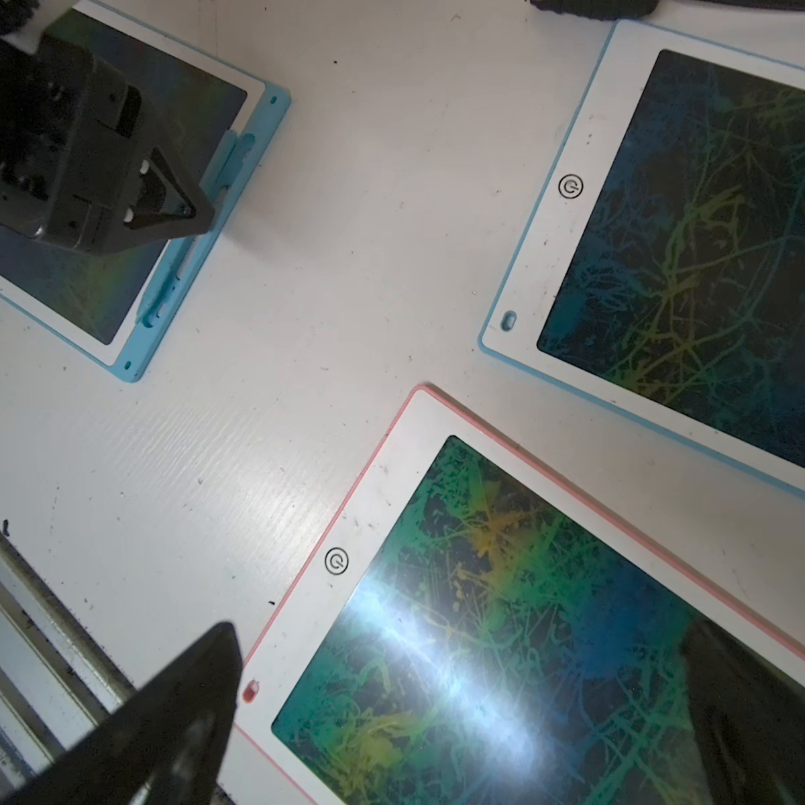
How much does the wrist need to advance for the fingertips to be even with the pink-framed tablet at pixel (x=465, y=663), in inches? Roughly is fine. ~3 in.
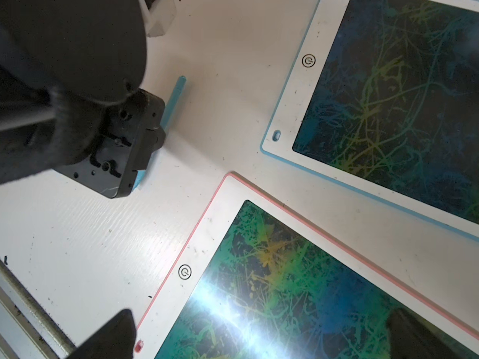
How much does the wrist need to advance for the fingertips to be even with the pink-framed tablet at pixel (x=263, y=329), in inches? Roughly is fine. ~3 in.
